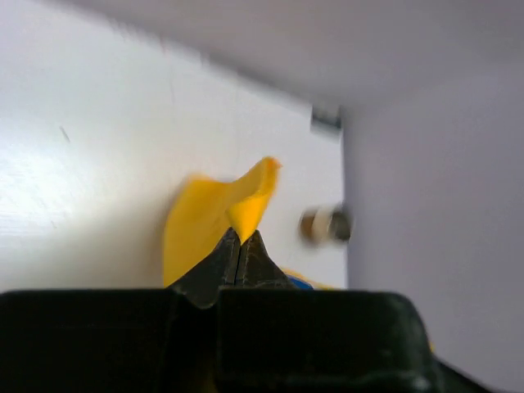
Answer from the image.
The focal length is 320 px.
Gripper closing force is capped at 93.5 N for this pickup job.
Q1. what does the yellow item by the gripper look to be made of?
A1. It looks like soft fabric, though the image is blurry.

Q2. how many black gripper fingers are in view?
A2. Two

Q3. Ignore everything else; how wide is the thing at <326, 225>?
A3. 2.8 inches

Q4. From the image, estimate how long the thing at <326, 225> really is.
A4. 4.2 inches

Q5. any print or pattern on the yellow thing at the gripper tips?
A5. No, it looks plain yellow with no visible print.

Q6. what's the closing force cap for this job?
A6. The closing force is capped at 93.5 N.

